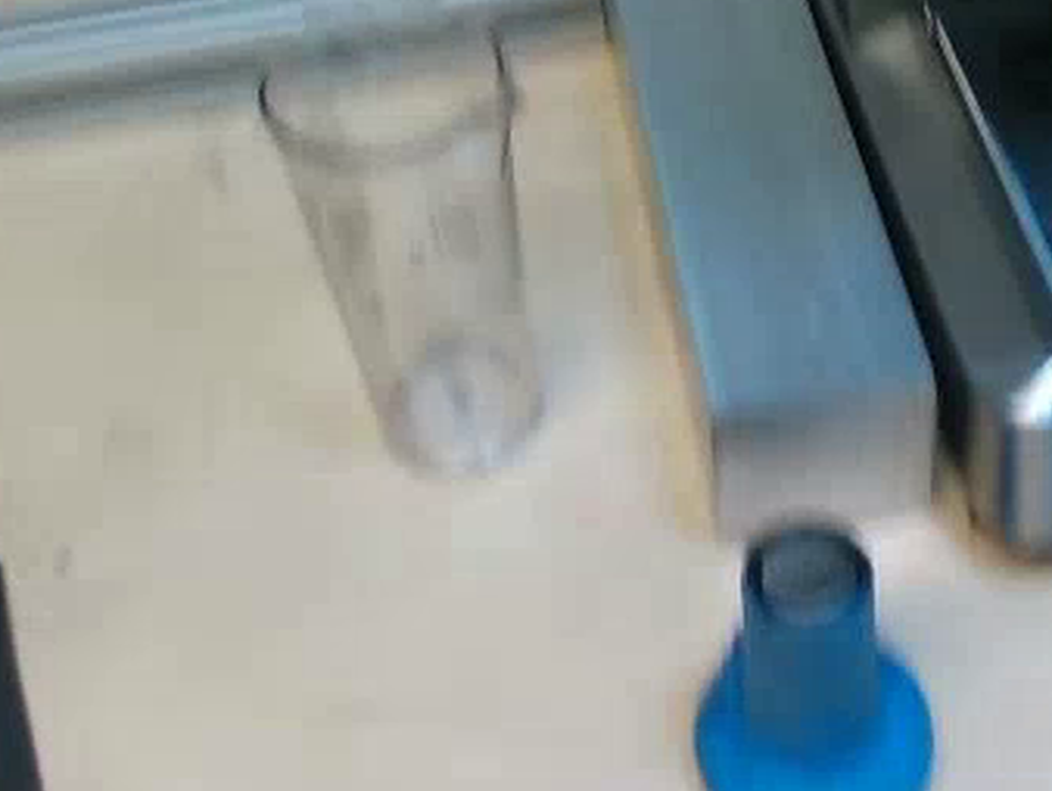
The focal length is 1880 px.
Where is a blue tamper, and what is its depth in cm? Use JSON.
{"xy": [810, 708], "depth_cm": 37.8}
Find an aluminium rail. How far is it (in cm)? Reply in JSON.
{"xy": [122, 26], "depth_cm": 55.8}
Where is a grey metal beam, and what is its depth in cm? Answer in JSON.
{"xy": [729, 57], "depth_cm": 49.0}
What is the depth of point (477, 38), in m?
0.408
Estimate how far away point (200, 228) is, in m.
0.534
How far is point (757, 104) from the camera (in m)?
0.477
